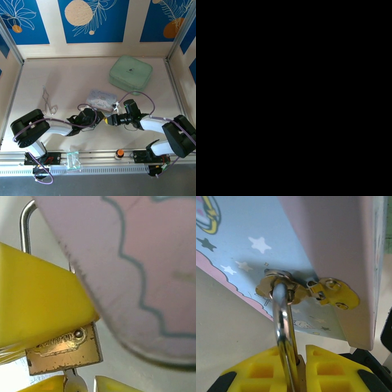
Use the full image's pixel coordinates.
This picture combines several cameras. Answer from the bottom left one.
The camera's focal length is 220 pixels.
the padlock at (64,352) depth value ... 83 mm
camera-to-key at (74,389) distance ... 88 mm
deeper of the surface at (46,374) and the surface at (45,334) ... the surface at (46,374)
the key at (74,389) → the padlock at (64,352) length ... 17 mm
